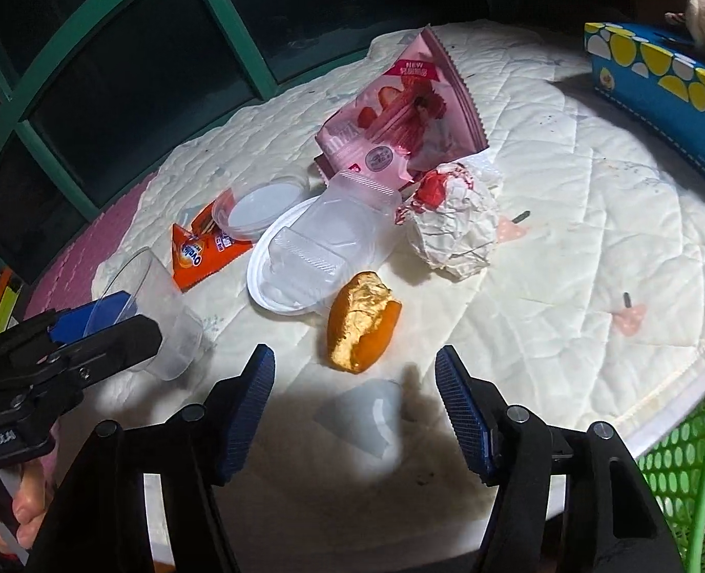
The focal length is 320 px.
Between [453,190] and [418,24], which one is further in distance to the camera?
[418,24]

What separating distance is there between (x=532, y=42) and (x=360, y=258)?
1.759ft

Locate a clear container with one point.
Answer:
(342, 237)

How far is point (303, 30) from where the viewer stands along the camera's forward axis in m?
0.500

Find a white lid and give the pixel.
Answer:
[270, 288]

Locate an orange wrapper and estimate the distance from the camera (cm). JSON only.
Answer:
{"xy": [199, 252], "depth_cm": 26.0}

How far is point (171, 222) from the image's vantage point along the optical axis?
370 mm

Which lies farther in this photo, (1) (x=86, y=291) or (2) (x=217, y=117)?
(2) (x=217, y=117)

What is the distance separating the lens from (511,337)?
13.7cm

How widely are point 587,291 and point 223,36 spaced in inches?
29.16

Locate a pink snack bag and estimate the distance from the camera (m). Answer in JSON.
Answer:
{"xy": [403, 114], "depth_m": 0.172}

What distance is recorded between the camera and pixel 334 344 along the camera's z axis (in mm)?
145

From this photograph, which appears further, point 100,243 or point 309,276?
point 100,243

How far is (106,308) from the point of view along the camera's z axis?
0.469 feet

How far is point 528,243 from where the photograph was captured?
0.162 m

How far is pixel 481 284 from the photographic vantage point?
16.0 cm

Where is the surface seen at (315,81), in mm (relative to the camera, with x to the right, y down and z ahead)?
(-73, -400, 524)

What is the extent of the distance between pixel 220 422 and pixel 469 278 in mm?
142

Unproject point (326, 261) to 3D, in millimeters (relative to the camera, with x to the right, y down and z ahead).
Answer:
(-13, -12, 155)

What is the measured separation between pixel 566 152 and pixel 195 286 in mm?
332

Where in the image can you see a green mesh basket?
(701, 457)

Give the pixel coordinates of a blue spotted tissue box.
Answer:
(670, 93)

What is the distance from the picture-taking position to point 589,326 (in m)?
0.121
